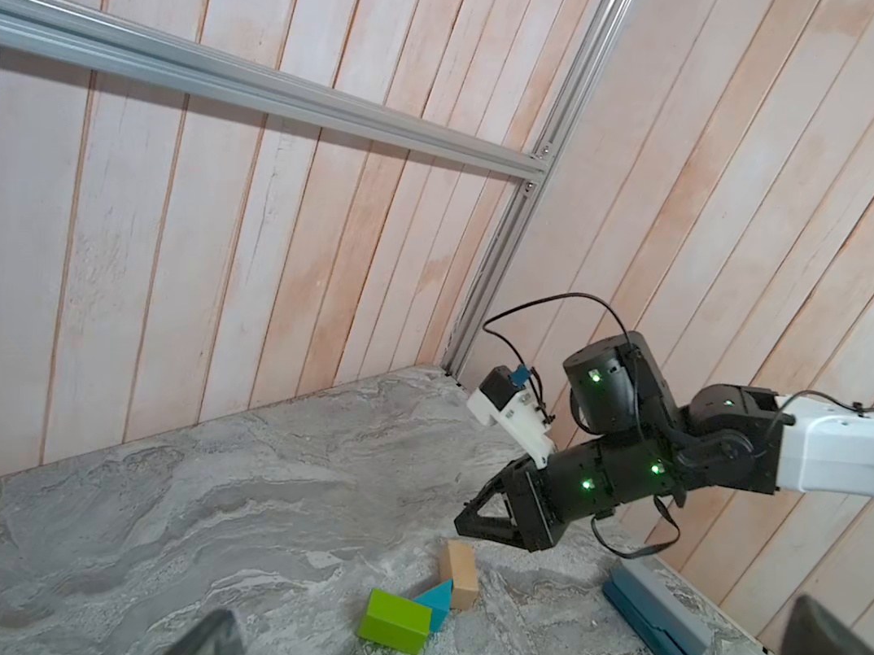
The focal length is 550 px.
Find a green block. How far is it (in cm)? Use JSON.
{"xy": [393, 626], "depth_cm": 49.2}
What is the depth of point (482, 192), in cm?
85.8
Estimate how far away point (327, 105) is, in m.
0.546
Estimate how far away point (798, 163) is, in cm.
75.9
